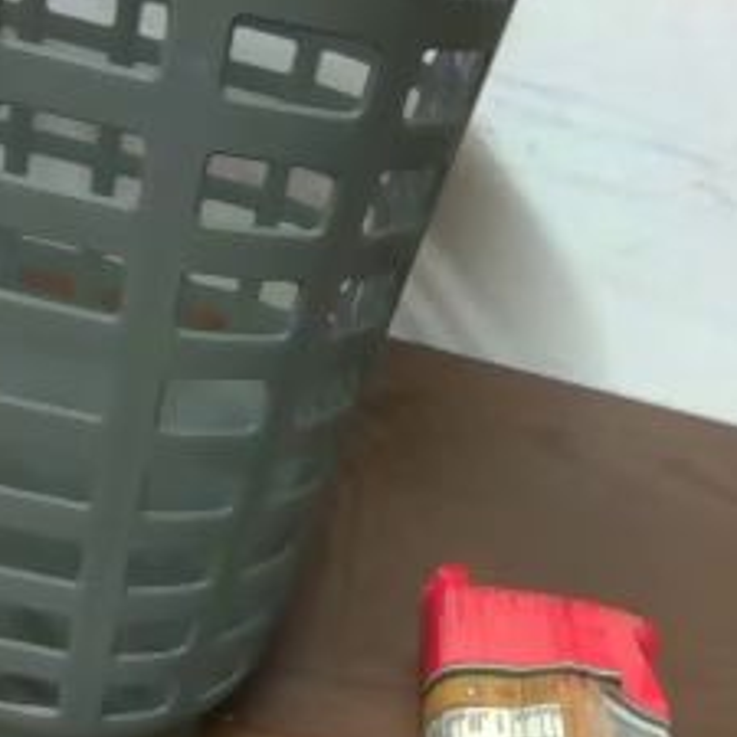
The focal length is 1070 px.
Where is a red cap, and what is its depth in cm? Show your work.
Location: (542, 630)
Opposite edges: (423, 624), (653, 656)
Span in the image = √((653 - 423)² + (656 - 624)²) = 232 px
Actual span ≈ 8.1 cm
Depth = focal length × actual span / span in the image = 1070 × 8.1 / 232 = 37.4 cm
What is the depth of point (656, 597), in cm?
45.8
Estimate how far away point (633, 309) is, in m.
0.61
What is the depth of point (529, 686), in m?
0.34
